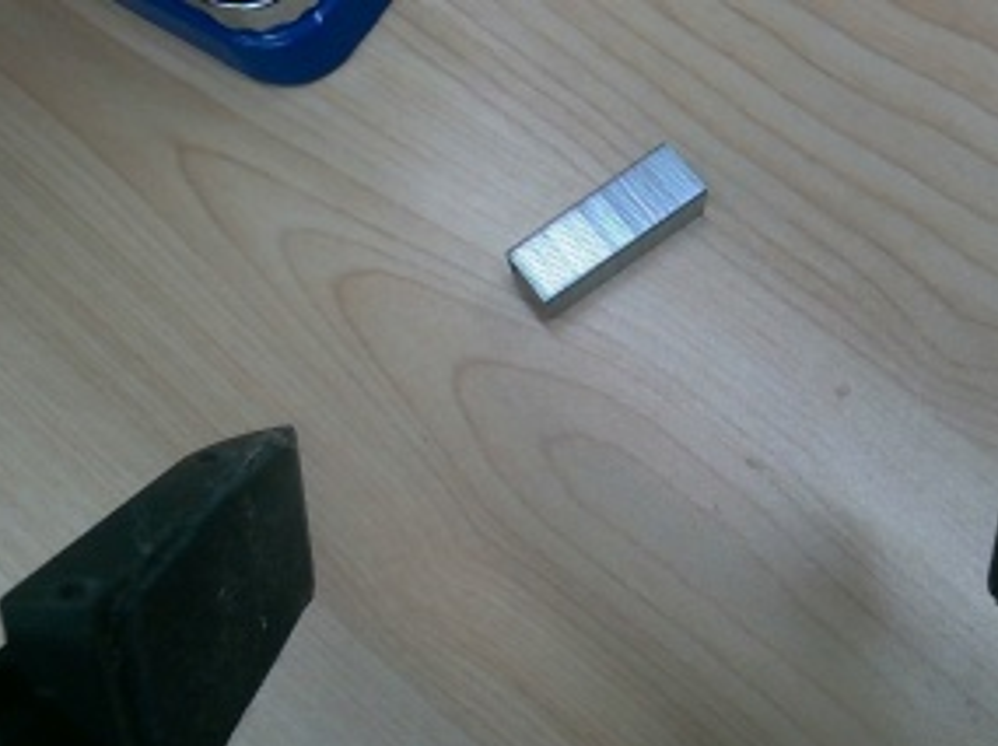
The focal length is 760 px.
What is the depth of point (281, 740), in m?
0.125
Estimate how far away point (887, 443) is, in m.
0.131
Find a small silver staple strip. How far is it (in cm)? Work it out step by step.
Location: (646, 201)
Edge pixels: (526, 286), (693, 171)
Apparent size = sqrt((693 - 526)^2 + (286 - 171)^2) = 203 px
Physical size: about 3.6 cm
Distance from the camera = focal length * physical size / apparent size = 760 * 3.6 / 203 = 13.5 cm
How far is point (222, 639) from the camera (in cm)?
7.3
